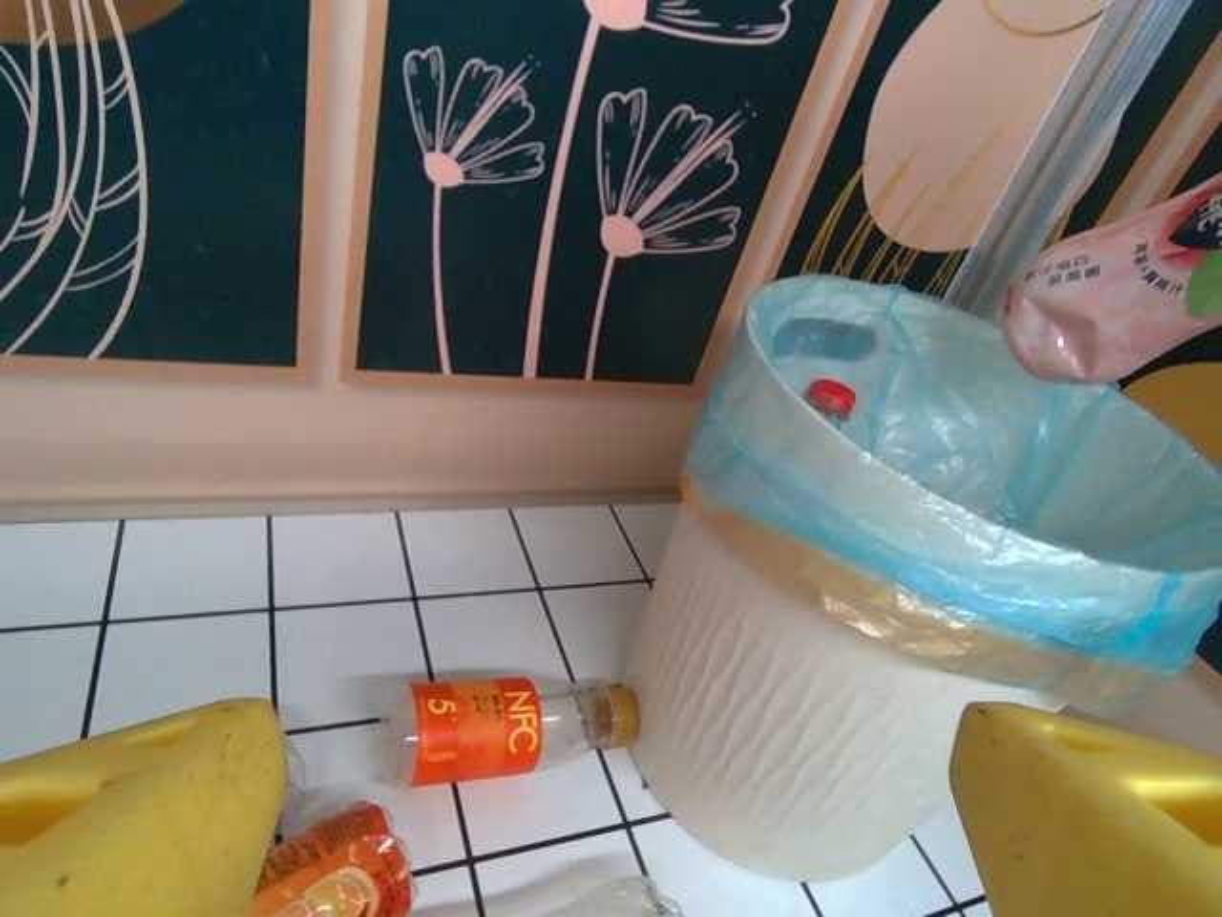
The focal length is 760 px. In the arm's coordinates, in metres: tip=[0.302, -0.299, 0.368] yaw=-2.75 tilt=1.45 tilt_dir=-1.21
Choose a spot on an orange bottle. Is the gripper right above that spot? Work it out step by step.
Orange bottle: pixel (335, 870)
Where the gripper would land: below the image
Offset right in the image ≈ -0.048 m
Offset up in the image ≈ 0.126 m
Image right, in the arm's axes = (cos(yaw), sin(yaw)) = (cos(-2.75), sin(-2.75)) = (-0.924, -0.382)
Image up, in the arm's axes = (-sin(yaw), cos(yaw)) = (0.382, -0.924)
Move = offset right × image right + offset up × image up = -0.048 × (-0.924, -0.382) + 0.126 × (0.382, -0.924) = (0.092, -0.098) m
New position = tip + move = (0.302, -0.299) + (0.092, -0.098) = (0.394, -0.397) m
Length of the move = √(0.092² + (-0.098)²) = 0.134 m
Lined up (within 0.02 m)? 0.134 ≥ 0.02, so no
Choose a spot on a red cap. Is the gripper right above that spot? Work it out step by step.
Red cap: pixel (829, 398)
Where the gripper would land: below the image
Offset right in the image ≈ 0.186 m
Offset up in the image ≈ 0.387 m
Image right, in the arm's axes = (cos(yaw), sin(yaw)) = (cos(-2.75), sin(-2.75)) = (-0.924, -0.382)
Image up, in the arm's axes = (-sin(yaw), cos(yaw)) = (0.382, -0.924)
Move = offset right × image right + offset up × image up = 0.186 × (-0.924, -0.382) + 0.387 × (0.382, -0.924) = (-0.024, -0.429) m
New position = tip + move = (0.302, -0.299) + (-0.024, -0.429) = (0.278, -0.728) m
Length of the move = √((-0.024)² + (-0.429)²) = 0.430 m
Lined up (within 0.02 m)? 0.430 ≥ 0.02, so no
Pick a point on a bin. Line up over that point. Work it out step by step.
Bin: pixel (821, 726)
Where the gripper would land: below the image
Offset right in the image ≈ 0.164 m
Offset up in the image ≈ 0.177 m
Image right, in the arm's axes = (cos(yaw), sin(yaw)) = (cos(-2.75), sin(-2.75)) = (-0.924, -0.382)
Image up, in the arm's axes = (-sin(yaw), cos(yaw)) = (0.382, -0.924)
Move = offset right × image right + offset up × image up = 0.164 × (-0.924, -0.382) + 0.177 × (0.382, -0.924) = (-0.084, -0.226) m
New position = tip + move = (0.302, -0.299) + (-0.084, -0.226) = (0.218, -0.525) m
Length of the move = √((-0.084)² + (-0.226)²) = 0.241 m
Lined up before moving (within 0.02 m)? 0.241 ≥ 0.02, so no
